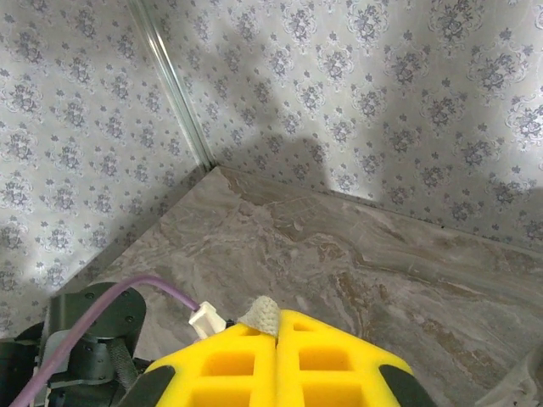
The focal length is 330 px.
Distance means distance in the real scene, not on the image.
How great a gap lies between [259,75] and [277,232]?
32.3cm

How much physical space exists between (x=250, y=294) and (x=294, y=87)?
0.398m

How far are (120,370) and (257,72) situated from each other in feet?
1.883

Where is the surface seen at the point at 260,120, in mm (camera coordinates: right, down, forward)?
(-28, -187, 747)

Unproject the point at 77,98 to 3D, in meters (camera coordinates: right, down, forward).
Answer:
(-0.388, -0.209, 0.652)

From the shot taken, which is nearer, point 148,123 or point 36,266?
point 36,266

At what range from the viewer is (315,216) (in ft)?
2.354

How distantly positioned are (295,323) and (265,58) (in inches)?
24.47

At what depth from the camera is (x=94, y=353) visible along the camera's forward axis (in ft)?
0.787

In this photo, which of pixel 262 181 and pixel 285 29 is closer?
pixel 285 29

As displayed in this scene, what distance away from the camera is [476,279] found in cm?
53.8

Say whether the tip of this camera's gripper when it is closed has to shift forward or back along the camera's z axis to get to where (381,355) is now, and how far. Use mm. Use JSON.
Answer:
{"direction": "back", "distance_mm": 27}

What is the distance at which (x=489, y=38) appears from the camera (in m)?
0.412

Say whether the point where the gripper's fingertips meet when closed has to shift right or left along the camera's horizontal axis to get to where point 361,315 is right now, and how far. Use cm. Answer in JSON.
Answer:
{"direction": "right", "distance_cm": 14.2}

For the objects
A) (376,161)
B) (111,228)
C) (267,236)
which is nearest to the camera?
(376,161)

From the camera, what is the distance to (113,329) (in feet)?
0.814

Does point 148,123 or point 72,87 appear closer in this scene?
point 72,87

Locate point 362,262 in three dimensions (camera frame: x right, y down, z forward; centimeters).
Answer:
(16.5, 10.8, 60.8)

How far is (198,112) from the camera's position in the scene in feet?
2.808

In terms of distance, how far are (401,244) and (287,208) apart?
0.845ft

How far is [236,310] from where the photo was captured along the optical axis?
1.940ft

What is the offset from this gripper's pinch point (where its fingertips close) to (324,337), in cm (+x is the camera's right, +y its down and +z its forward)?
(1.1, -0.5, -1.9)

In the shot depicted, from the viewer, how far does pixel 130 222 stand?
2.720 feet

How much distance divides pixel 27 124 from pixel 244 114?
1.378 feet

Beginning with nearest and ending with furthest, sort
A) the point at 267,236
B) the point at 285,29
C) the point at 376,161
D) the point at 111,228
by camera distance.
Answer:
1. the point at 285,29
2. the point at 376,161
3. the point at 267,236
4. the point at 111,228

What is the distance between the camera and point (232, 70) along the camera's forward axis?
693 mm

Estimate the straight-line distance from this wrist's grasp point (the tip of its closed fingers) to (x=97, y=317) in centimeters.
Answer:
20.8
